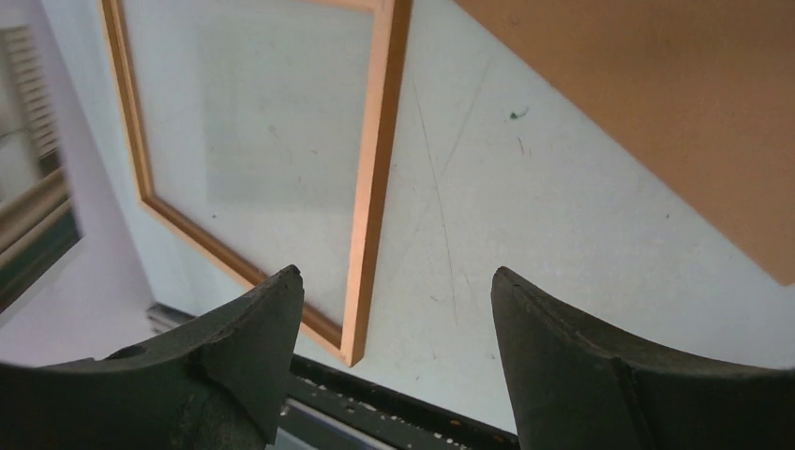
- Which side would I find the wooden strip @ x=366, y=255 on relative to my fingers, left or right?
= left
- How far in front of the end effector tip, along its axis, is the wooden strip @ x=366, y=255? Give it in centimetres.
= 11.2
